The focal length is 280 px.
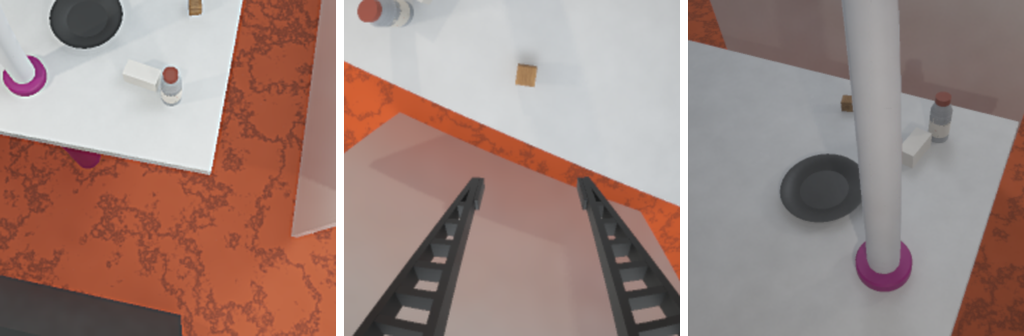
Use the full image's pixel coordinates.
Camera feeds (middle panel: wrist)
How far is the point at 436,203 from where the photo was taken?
0.733m

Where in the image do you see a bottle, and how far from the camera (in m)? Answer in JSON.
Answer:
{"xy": [385, 12], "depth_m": 0.278}

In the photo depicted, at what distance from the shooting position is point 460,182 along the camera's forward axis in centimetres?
86.6

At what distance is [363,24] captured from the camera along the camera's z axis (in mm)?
358

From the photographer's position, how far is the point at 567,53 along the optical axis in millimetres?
372

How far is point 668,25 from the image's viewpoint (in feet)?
1.112

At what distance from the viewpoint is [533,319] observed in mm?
538

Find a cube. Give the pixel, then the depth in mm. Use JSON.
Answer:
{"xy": [526, 76], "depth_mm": 364}

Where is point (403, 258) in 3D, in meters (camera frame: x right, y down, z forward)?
(-0.226, 0.197, 0.535)

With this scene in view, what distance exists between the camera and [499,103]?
41.2 centimetres

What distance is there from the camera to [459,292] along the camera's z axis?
527 millimetres
